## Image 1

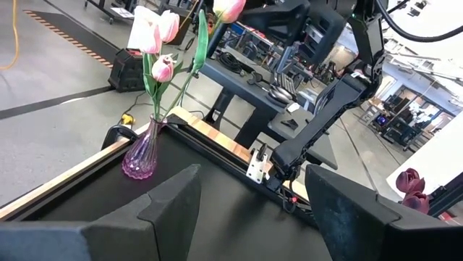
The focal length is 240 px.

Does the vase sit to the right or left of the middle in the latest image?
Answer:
left
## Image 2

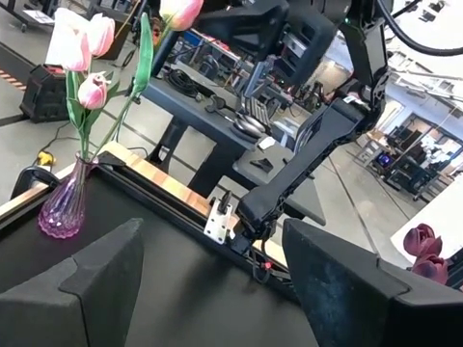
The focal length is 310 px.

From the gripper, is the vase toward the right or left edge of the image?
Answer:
left
